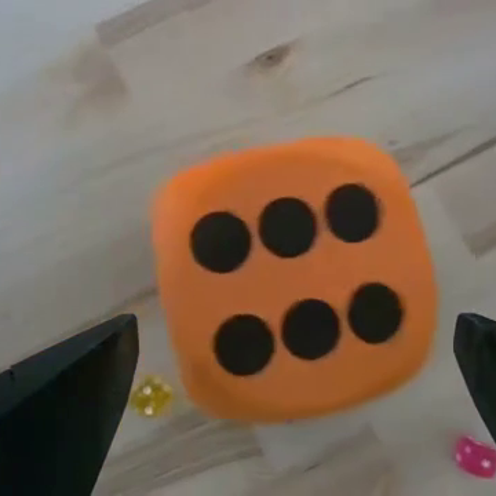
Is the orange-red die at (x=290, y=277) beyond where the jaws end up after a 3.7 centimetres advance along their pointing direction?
No.

